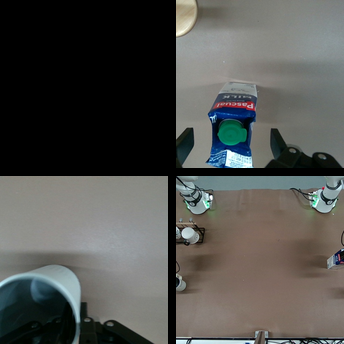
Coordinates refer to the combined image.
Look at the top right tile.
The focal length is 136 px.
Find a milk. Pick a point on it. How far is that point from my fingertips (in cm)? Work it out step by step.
Where the fingertips would meet: pixel (231, 136), depth ≈ 16.4 cm
Milk: pixel (232, 129), depth ≈ 16.4 cm
Ahead = object depth − fingertip depth = 16.4 − 16.4 = 0.0 cm
Right of the fingertips ≈ 0.0 cm
Down from the fingertips ≈ -0.9 cm
Straight-line distance = √(ahead² + right² + down²) = √(0.0² + 0.0² + (-0.9)²) = 0.9 cm
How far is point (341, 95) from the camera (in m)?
0.347
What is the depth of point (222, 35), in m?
0.327
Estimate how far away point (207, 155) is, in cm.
41.0
